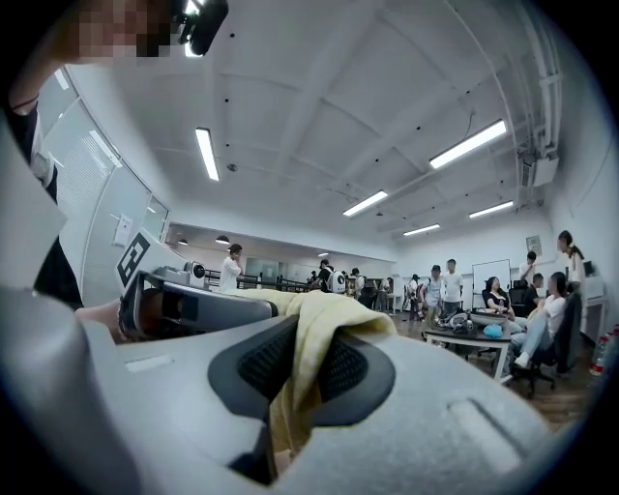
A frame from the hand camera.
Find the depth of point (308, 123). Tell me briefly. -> About 2.13 m.
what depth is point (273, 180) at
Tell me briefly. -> Maybe 3.71 m.
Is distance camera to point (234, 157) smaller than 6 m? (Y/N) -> Y
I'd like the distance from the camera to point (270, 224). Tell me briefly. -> Estimated at 3.92 m.
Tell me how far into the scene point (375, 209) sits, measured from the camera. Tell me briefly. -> 4.29 m or so.
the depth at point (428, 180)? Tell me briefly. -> Looks like 2.58 m.
